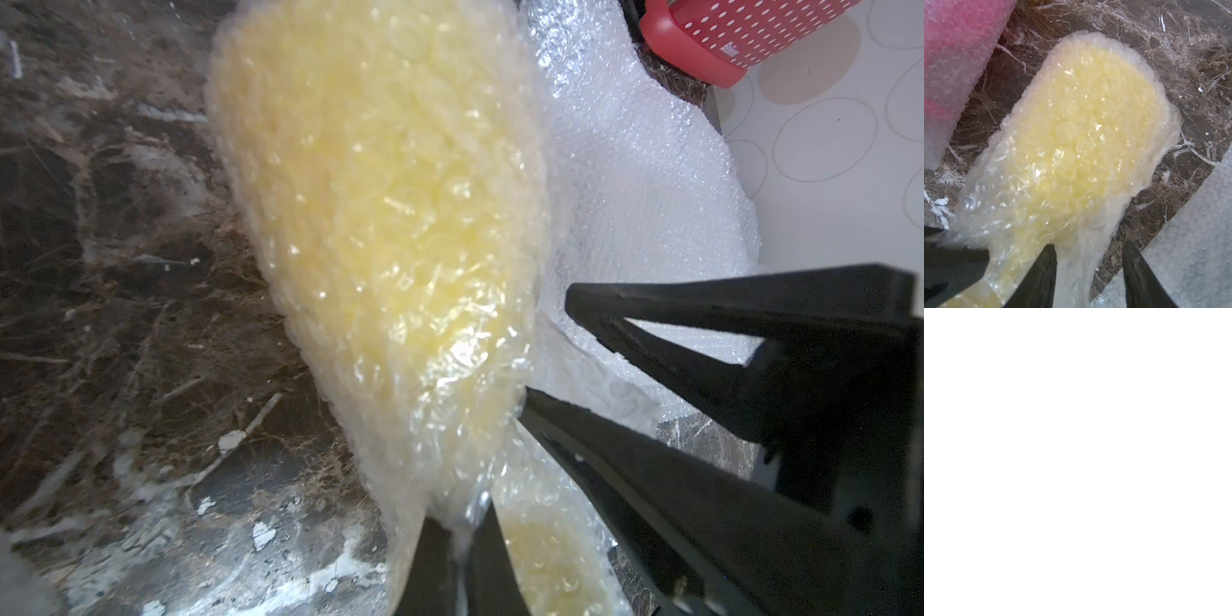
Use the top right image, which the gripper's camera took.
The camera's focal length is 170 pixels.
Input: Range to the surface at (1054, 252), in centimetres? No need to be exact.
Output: 9 cm
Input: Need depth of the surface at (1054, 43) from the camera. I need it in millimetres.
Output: 222 mm
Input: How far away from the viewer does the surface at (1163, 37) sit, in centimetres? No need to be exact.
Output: 23 cm
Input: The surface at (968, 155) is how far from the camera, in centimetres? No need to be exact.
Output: 19 cm
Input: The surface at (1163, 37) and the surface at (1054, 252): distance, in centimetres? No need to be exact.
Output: 28 cm
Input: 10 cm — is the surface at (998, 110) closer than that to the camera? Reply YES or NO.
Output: NO
